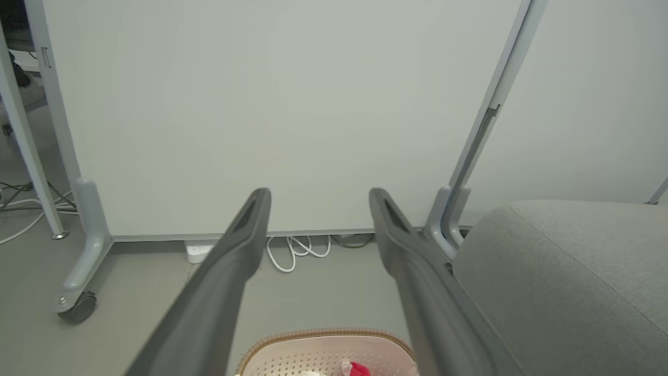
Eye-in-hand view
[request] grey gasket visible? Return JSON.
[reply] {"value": false}
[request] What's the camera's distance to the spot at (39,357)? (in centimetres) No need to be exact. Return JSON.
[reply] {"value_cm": 47}
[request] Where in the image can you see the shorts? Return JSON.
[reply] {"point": null}
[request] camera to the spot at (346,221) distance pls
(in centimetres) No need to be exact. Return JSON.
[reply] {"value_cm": 82}
